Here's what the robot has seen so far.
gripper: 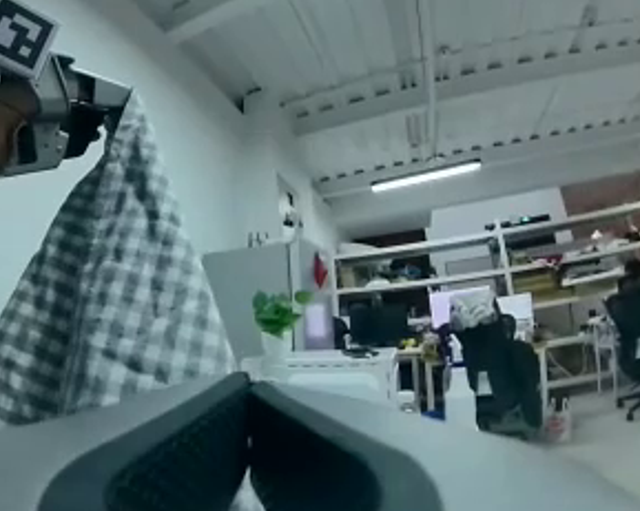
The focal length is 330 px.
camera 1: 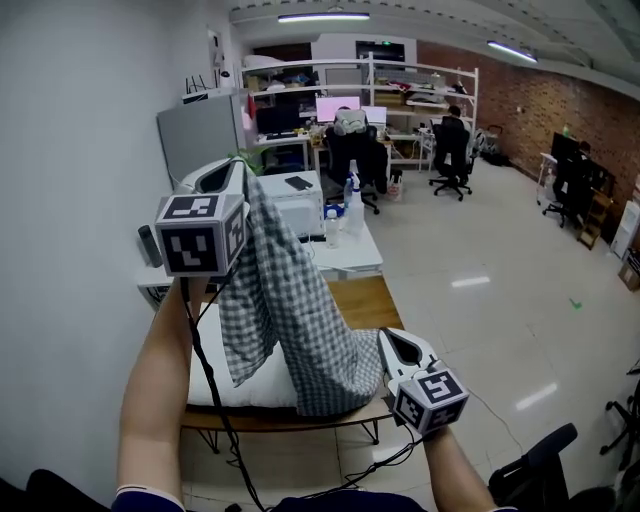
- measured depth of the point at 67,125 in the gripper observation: 0.8 feet.
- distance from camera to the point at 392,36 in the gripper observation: 6.7 feet.
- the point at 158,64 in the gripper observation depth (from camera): 4.8 feet.
